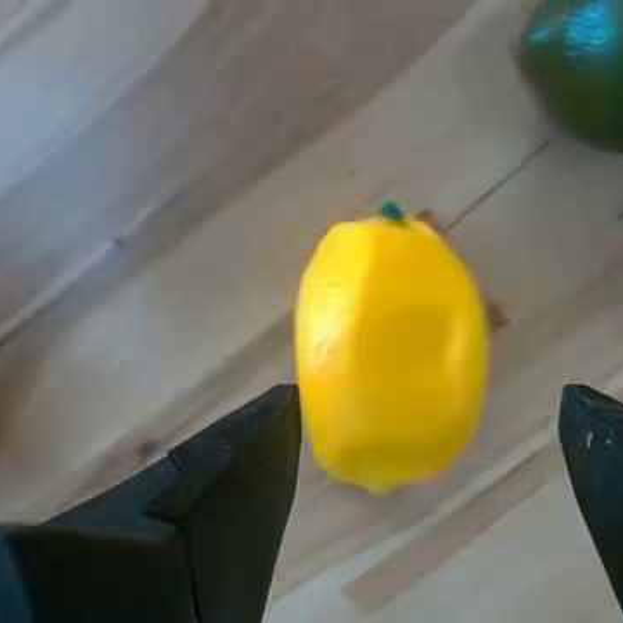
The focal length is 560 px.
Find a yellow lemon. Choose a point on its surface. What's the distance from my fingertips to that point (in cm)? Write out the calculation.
Where the fingertips would meet: pixel (438, 414), depth ≈ 11.0 cm
Yellow lemon: pixel (391, 346), depth ≈ 12.1 cm
Ahead = object depth − fingertip depth = 12.1 − 11.0 = 1.1 cm
Right of the fingertips ≈ -0.9 cm
Down from the fingertips ≈ -1.2 cm
Total distance = √(ahead² + right² + down²) = √(1.1² + (-0.9)² + (-1.2)²) = 1.9 cm
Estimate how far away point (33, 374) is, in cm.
15.3
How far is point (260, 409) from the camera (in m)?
0.09
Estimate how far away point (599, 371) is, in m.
0.18
